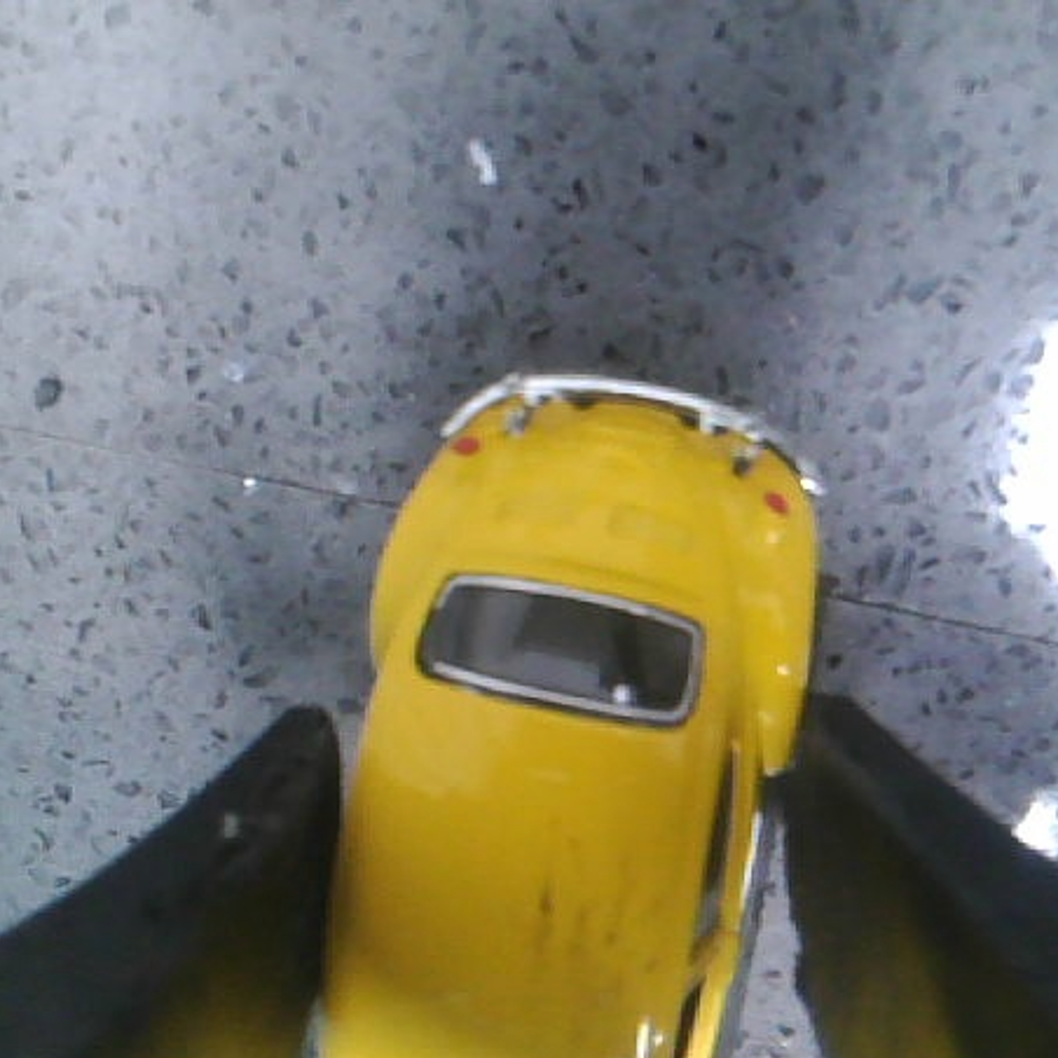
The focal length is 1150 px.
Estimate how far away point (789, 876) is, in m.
0.104
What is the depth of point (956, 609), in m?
0.123
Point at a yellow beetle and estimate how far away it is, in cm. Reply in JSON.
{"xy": [591, 621], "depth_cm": 9.6}
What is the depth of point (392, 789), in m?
0.094
